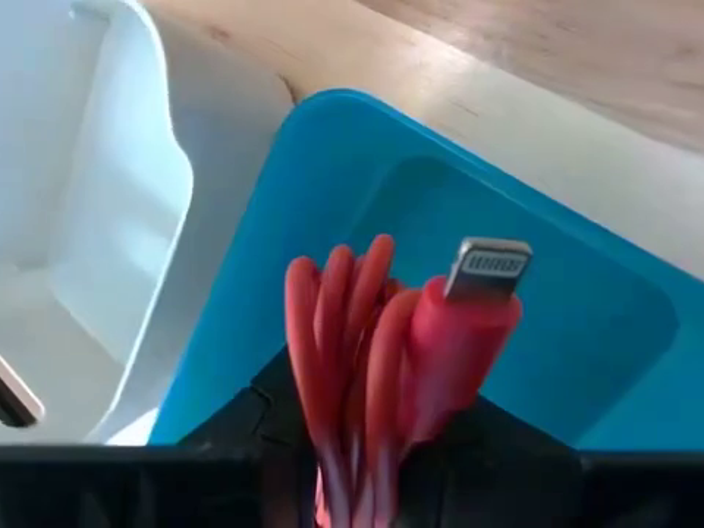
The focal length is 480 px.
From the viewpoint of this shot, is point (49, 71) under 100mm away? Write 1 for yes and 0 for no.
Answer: 0
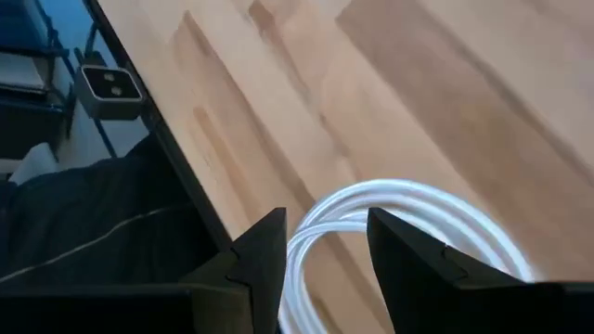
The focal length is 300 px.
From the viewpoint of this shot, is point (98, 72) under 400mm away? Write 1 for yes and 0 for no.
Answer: 1
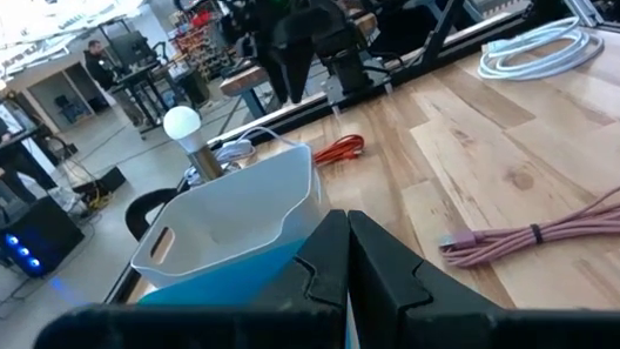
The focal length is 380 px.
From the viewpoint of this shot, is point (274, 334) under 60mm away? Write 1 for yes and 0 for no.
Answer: 1
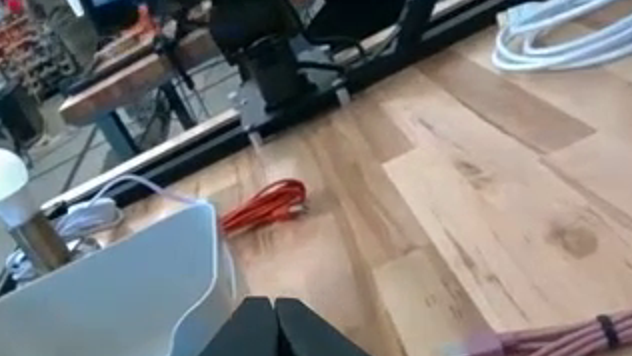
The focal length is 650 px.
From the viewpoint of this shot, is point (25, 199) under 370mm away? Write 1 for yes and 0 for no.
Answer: 0
